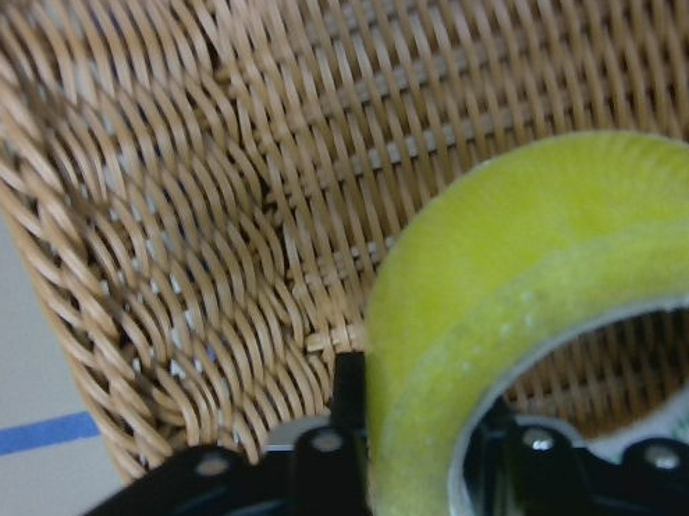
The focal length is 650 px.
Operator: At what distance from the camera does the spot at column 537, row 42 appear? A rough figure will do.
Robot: ~18 centimeters
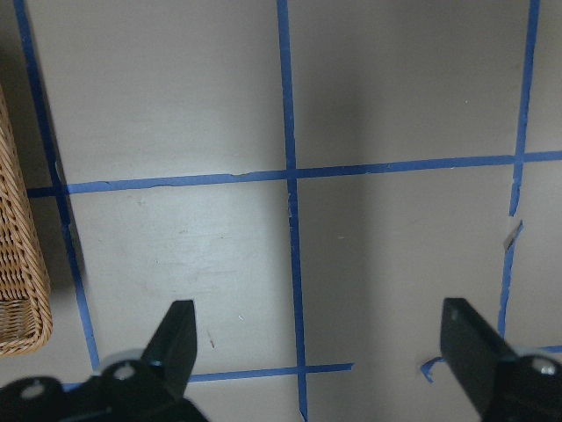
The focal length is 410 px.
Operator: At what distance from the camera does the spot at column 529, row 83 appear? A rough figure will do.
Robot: ~40 centimeters
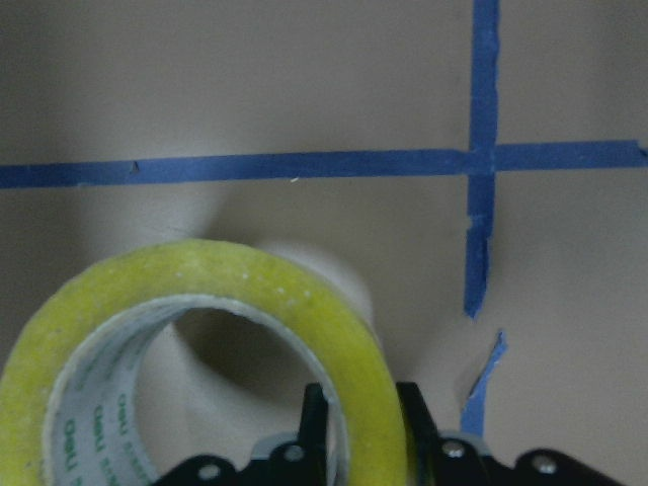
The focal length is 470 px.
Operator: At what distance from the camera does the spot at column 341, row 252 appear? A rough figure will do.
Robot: ~19 centimeters
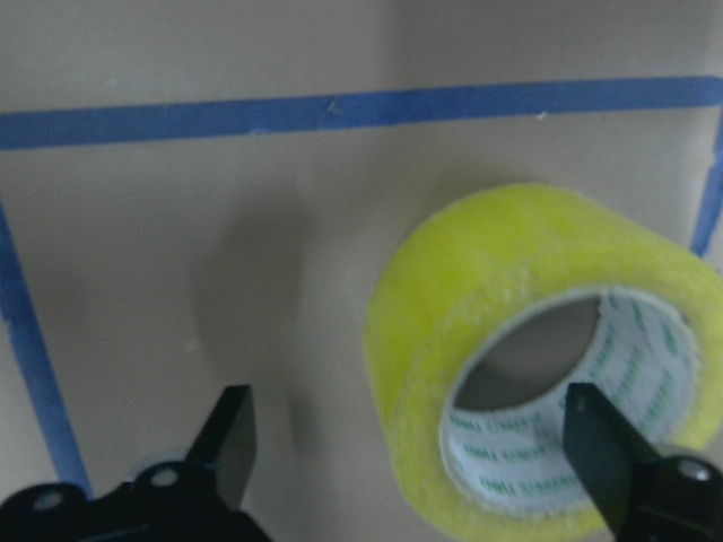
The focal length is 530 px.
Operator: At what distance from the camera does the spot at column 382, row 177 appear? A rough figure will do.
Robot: ~17 centimeters
